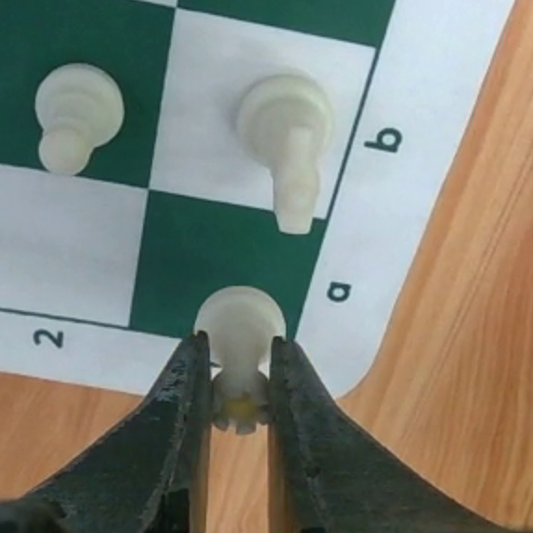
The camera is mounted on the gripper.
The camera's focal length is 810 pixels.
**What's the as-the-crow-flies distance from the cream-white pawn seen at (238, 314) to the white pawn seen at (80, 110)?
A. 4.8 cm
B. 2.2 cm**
A

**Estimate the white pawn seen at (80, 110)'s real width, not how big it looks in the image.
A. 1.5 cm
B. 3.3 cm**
A

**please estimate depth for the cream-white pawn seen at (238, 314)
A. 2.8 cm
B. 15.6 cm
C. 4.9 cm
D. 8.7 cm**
B

